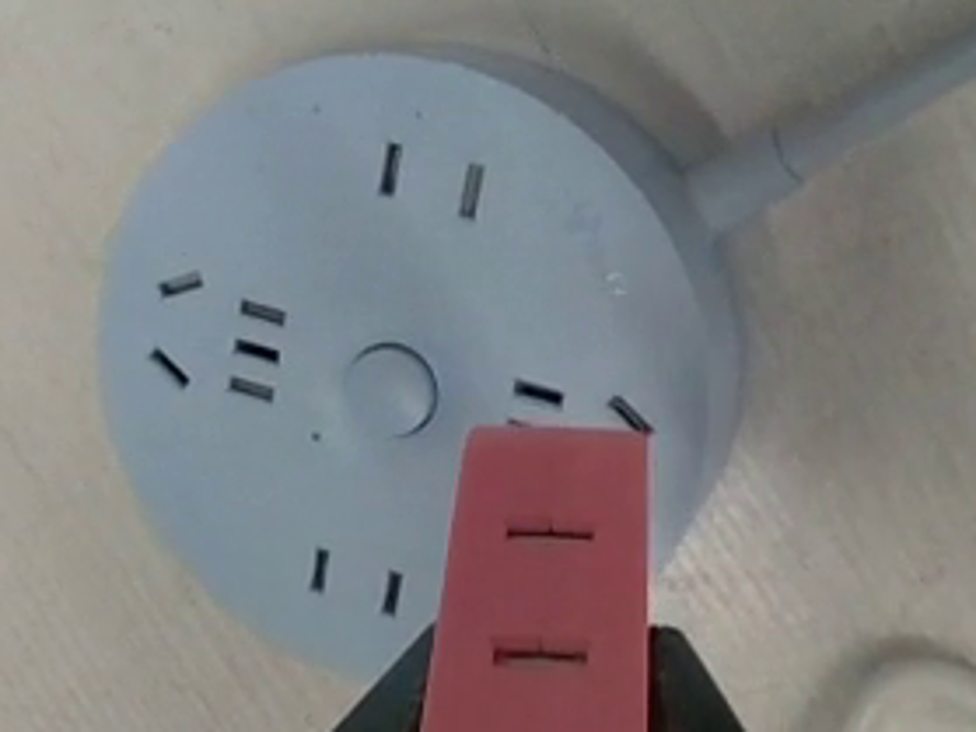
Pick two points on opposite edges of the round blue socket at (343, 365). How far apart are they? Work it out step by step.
Actual size ≈ 10.3 cm
Edges: (119, 454), (702, 224)
Apparent size = √((702 − 119)² + (454 − 224)²) = 627 px
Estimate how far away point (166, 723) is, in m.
0.275
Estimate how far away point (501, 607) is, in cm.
10.9
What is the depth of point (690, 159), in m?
0.220
